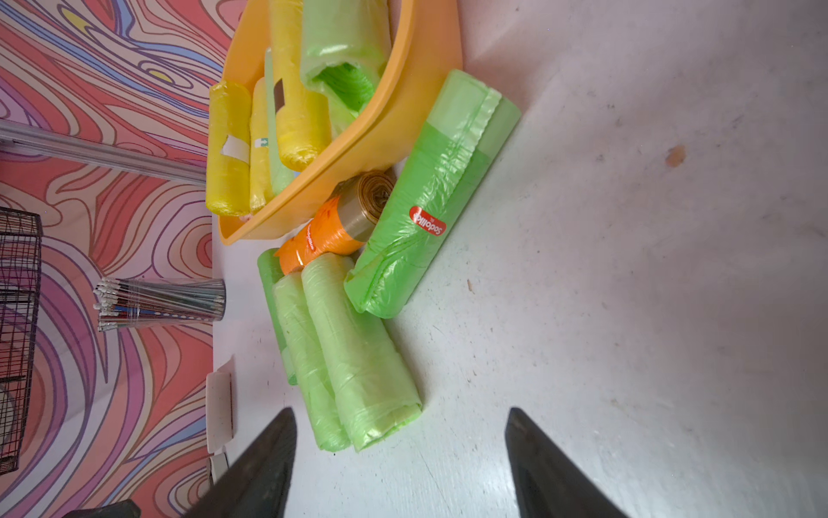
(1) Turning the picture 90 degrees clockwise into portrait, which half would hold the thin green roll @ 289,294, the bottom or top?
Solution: Top.
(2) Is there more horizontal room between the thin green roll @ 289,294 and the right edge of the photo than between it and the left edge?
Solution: Yes.
